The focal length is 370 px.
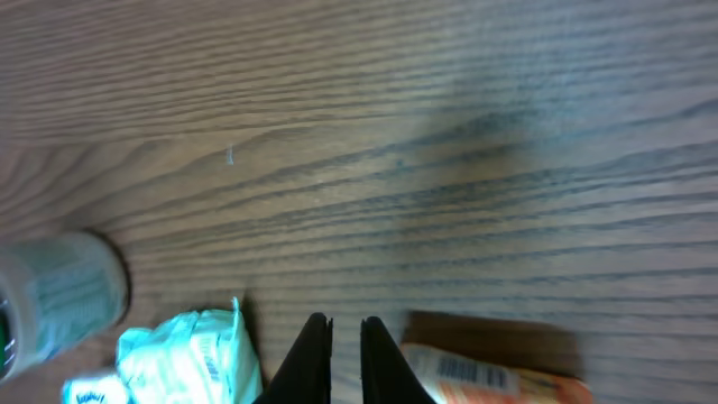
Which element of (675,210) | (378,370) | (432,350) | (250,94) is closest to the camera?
(378,370)

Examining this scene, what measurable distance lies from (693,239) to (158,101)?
0.825 ft

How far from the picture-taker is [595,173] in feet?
0.447

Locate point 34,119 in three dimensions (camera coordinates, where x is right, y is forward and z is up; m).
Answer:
(-0.212, 0.238, 0.053)

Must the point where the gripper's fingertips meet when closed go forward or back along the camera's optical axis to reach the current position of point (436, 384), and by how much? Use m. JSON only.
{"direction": "forward", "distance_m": 0.049}

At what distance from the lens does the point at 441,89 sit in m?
0.152

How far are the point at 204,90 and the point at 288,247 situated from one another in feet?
0.308

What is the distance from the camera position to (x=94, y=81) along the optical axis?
0.710 feet

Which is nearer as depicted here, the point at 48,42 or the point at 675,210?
the point at 675,210

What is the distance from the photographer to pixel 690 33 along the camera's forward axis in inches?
4.85

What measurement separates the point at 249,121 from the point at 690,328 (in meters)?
0.202

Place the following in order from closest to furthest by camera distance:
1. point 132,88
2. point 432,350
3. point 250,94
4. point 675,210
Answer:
1. point 675,210
2. point 432,350
3. point 250,94
4. point 132,88

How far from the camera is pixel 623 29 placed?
12.9cm

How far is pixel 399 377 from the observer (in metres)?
0.062

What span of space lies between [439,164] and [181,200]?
143 mm

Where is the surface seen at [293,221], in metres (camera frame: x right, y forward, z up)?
(-0.031, 0.181, -0.011)

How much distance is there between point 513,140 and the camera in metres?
0.145

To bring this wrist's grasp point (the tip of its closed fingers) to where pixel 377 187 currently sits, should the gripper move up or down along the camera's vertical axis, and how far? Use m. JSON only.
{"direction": "up", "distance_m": 0.040}

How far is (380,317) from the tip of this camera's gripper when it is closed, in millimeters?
79

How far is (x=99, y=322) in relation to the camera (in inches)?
8.11

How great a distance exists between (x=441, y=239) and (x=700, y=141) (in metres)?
0.096

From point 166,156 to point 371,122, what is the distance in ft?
0.397

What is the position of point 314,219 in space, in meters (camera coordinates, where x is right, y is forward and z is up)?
(-0.020, 0.177, -0.009)

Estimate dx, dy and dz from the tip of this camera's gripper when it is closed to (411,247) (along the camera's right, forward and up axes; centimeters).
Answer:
(2.5, 6.8, 1.4)

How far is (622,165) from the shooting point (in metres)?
0.133

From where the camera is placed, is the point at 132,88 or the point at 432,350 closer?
the point at 432,350

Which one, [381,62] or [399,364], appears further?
[381,62]
